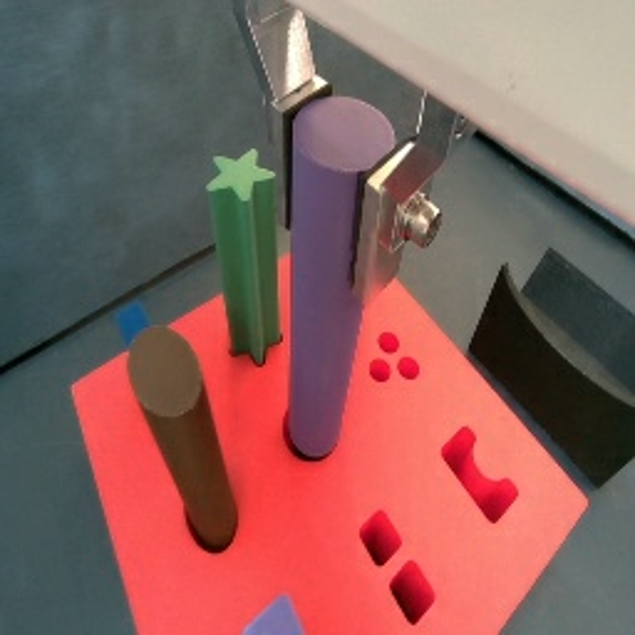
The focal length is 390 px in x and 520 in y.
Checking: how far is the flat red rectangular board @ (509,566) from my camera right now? 20.4 centimeters
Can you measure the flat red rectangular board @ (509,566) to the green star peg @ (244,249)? 19.0 centimeters
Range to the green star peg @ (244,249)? 21.0 centimeters
